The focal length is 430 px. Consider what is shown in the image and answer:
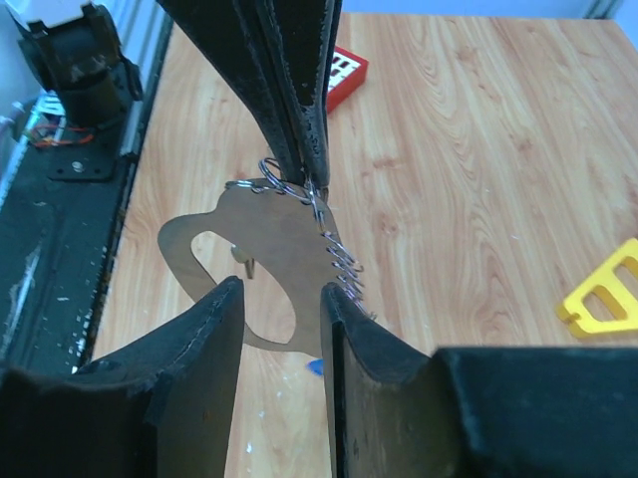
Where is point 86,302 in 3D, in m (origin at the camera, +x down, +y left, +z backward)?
(0.059, 0.215, -0.384)

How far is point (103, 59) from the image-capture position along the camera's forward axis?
417mm

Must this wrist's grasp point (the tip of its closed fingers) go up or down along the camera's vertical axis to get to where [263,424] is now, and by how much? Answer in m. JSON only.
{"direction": "down", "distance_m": 0.133}

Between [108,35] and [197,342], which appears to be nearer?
[197,342]

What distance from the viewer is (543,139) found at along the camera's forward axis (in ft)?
1.80

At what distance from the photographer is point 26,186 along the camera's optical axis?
0.44 m

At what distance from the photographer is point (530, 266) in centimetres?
44.5

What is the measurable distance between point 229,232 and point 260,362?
232 mm

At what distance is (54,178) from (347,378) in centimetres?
48.9

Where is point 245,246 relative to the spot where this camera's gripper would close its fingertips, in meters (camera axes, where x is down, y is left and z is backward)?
(-0.014, 0.016, -0.020)

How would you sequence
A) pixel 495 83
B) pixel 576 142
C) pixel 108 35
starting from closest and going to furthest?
1. pixel 108 35
2. pixel 576 142
3. pixel 495 83

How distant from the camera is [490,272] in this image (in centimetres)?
43.7

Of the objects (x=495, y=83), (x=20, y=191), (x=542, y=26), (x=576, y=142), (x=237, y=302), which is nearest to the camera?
(x=237, y=302)

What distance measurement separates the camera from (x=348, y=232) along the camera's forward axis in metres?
0.45

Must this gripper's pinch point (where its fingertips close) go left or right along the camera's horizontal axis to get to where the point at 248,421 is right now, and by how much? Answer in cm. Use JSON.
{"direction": "left", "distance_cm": 4.4}

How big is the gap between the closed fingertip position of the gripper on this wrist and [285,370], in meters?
0.24

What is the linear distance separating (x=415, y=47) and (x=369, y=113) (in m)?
0.17

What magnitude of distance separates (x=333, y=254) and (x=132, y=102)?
0.47 metres

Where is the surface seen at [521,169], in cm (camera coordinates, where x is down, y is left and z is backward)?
(-8.2, -24.1, -51.8)

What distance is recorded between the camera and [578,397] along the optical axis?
33 mm

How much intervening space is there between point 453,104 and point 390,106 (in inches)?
3.37

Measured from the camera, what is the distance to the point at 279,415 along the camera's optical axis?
34.7 centimetres

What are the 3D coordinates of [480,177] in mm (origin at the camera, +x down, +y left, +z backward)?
(-72, -188, -506)

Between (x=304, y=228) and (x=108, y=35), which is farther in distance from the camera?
(x=108, y=35)

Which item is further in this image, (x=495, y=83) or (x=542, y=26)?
(x=542, y=26)

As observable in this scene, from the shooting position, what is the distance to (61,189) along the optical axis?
44.5cm

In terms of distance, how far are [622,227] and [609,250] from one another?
40mm
